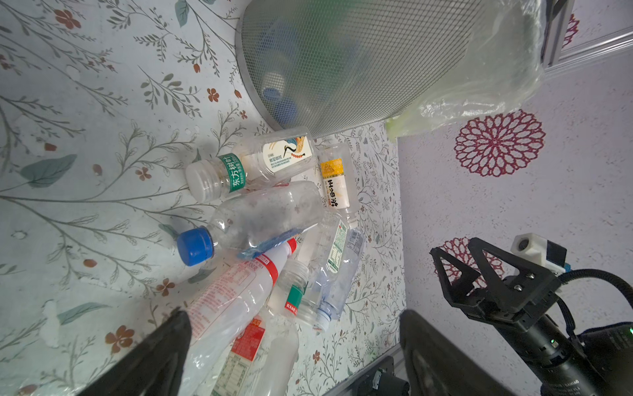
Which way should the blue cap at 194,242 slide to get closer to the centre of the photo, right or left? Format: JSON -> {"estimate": "right"}
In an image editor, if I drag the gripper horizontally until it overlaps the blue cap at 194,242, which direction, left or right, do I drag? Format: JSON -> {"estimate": "left"}
